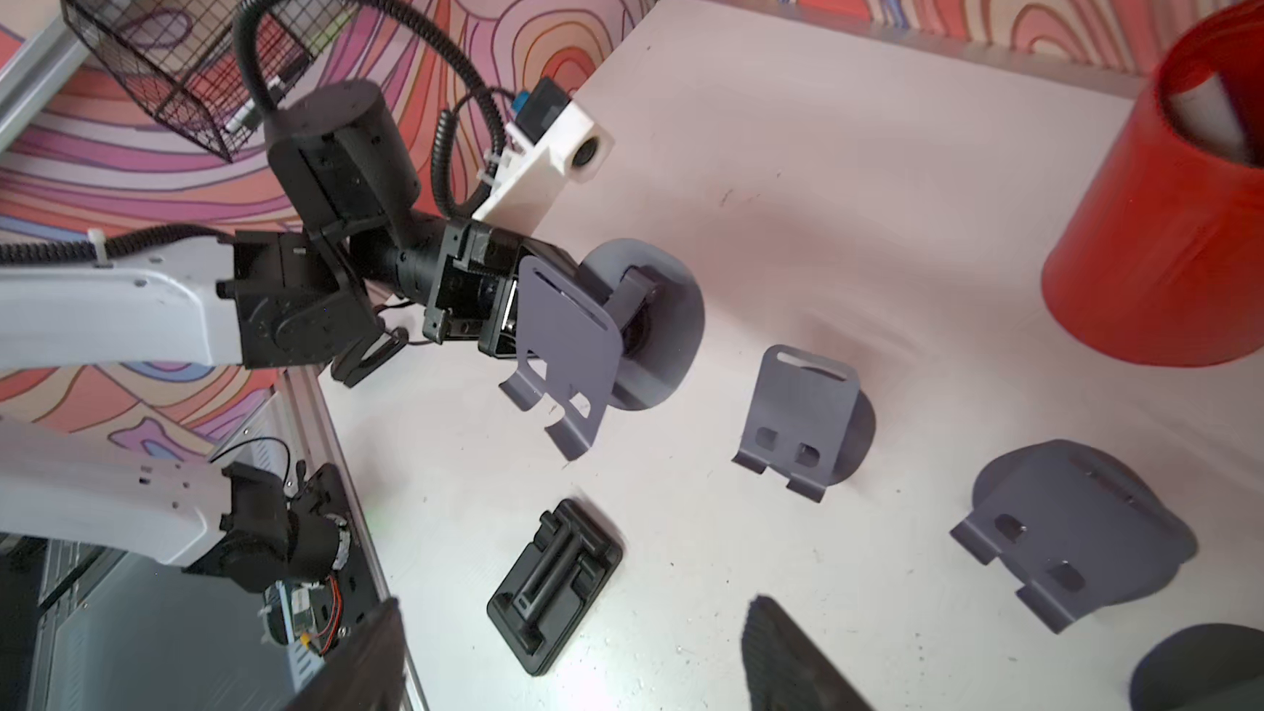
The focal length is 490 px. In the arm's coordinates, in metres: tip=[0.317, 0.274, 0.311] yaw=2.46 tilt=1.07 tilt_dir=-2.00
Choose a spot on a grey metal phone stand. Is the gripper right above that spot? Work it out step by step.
Grey metal phone stand: at (1070, 519)
Where the gripper would land: (761, 657)
Gap right in the picture: about 0.163 m
Gap up in the picture: about 0.054 m
Picture right, in the arm's axes = (cos(yaw), sin(yaw)) = (cos(2.46), sin(2.46)) = (-0.777, 0.630)
Picture up, in the arm's axes = (-sin(yaw), cos(yaw)) = (-0.630, -0.777)
Move = gap right * picture right + gap up * picture up = 0.163 * (-0.777, 0.630) + 0.054 * (-0.630, -0.777) = (-0.161, 0.061) m
New position = tip + move = (0.317, 0.274) + (-0.161, 0.061) = (0.156, 0.335) m
Length of the move = sqrt((-0.161)^2 + 0.061^2) = 0.172 m
Lined up (within 0.02 m)? 0.172 >= 0.02, so no
